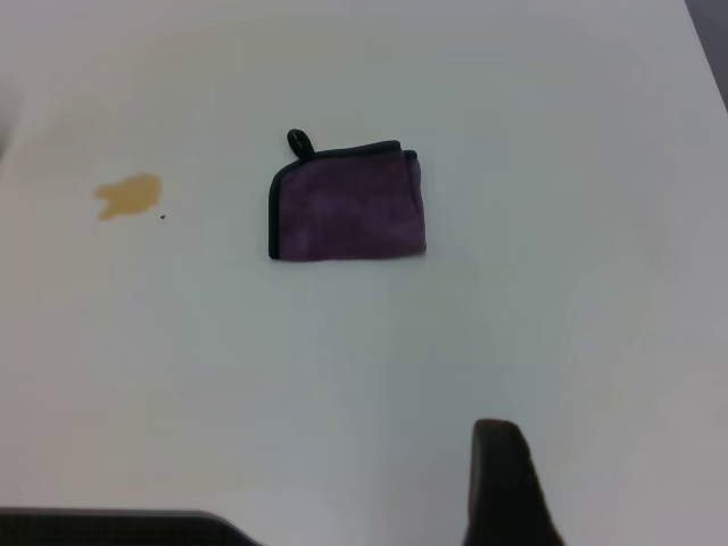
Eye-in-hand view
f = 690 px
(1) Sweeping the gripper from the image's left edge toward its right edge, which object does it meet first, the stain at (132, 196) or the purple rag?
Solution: the stain
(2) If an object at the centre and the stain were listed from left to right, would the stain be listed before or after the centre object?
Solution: before
